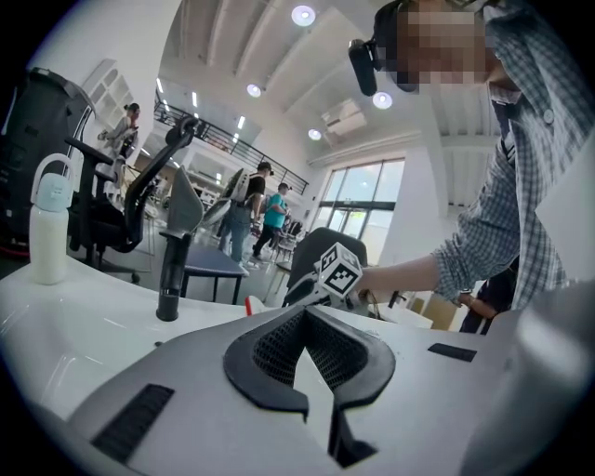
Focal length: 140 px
How far is it from the point at column 271, row 140 over to the point located at column 172, row 252? A rough figure will do.
20 feet
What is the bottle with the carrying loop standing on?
A white table
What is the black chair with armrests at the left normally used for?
It is normally used for sitting on, such as at a desk.
How far does the camera sit from the point at column 335, row 138? A rough figure will do.
16 feet
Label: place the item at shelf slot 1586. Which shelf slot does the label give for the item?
Slot 1586
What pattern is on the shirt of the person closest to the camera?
The shirt has a checked pattern.
